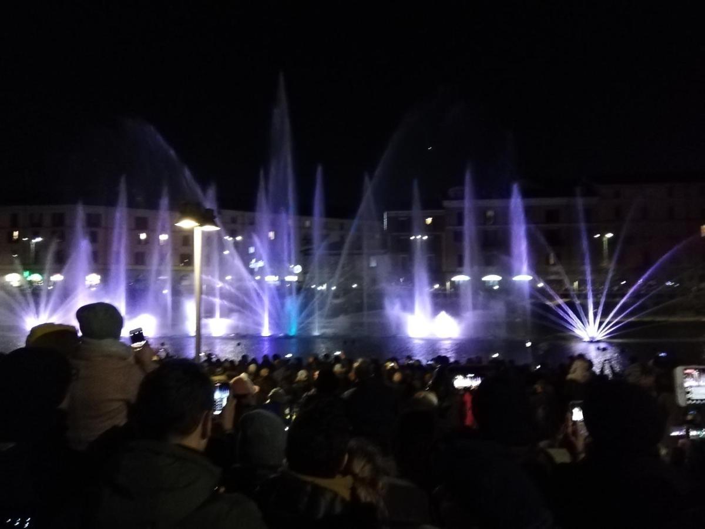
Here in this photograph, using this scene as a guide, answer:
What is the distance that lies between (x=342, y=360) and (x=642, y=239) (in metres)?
59.5

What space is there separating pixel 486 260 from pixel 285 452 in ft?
214

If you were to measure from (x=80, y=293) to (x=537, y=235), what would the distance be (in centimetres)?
3953

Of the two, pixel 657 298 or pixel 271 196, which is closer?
pixel 271 196

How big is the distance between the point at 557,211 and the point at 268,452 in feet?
221

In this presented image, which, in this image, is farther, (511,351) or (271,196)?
(271,196)

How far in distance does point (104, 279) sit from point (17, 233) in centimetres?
1161

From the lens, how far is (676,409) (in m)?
6.95

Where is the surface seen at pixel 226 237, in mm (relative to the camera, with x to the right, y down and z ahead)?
(-12236, -2653, 71688)

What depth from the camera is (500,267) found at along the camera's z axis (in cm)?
6631

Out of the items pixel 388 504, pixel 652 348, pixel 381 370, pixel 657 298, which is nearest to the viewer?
pixel 388 504

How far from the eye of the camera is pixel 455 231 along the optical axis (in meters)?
68.9

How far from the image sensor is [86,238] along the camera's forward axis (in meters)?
73.2

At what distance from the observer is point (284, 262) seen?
43.8 metres

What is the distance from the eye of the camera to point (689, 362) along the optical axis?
58.8 feet

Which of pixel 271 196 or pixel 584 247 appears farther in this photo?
pixel 584 247

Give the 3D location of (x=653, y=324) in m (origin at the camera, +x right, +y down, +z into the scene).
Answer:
(16.33, 3.24, 40.12)

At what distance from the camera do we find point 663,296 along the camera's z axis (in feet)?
168

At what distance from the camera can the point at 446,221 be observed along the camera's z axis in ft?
228

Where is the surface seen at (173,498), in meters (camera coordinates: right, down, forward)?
(-0.54, 0.71, 2.22)

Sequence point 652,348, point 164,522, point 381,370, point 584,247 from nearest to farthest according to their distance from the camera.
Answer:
point 164,522, point 381,370, point 652,348, point 584,247

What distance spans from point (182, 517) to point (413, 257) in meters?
67.2

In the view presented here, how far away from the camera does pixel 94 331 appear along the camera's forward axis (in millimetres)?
3895
